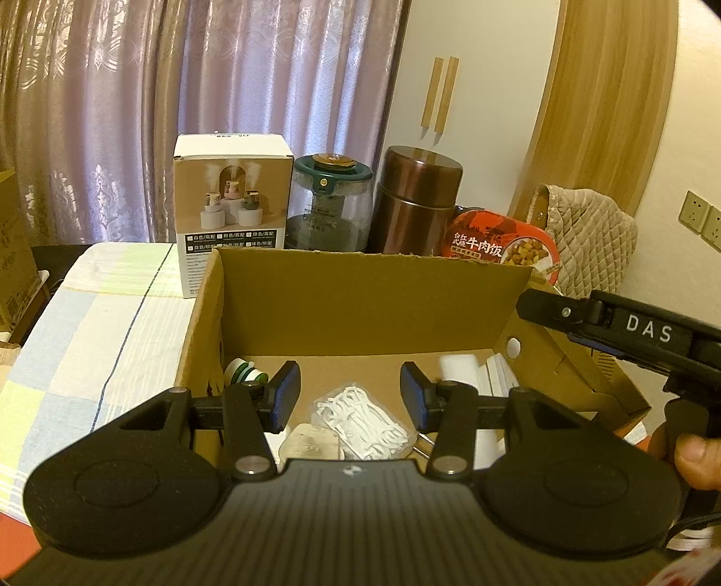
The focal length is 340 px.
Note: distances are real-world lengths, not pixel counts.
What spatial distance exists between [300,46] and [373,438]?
1.226 meters

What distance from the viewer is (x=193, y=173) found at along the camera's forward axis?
1.002ft

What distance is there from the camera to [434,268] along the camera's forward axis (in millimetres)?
313

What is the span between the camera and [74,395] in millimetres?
235

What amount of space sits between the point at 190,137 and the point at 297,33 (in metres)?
0.942

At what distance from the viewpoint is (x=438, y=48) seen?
77.8 cm

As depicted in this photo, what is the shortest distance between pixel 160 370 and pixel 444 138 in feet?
2.689

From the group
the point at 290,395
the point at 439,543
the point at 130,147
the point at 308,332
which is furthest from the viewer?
the point at 130,147

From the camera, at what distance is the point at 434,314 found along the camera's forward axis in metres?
0.347

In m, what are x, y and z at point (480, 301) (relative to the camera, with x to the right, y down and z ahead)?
(0.141, 0.016, 0.350)

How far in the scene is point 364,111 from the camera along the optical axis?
117.0 cm

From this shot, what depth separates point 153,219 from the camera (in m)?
1.182

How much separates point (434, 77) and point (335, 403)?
88.3cm

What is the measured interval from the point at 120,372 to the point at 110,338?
0.056 m

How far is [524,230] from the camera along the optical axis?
0.471 meters

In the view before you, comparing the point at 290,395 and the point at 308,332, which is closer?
the point at 290,395

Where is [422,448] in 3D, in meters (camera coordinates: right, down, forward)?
(0.064, 0.147, 0.277)

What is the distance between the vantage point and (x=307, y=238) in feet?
1.337

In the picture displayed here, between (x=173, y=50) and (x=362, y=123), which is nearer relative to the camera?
(x=173, y=50)

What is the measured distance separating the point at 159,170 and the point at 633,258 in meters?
1.597

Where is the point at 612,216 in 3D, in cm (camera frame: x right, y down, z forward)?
(59.6, -16.1, 58.7)

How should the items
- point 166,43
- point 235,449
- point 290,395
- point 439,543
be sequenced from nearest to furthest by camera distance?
point 439,543 < point 235,449 < point 290,395 < point 166,43

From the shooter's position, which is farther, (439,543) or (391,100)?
(391,100)
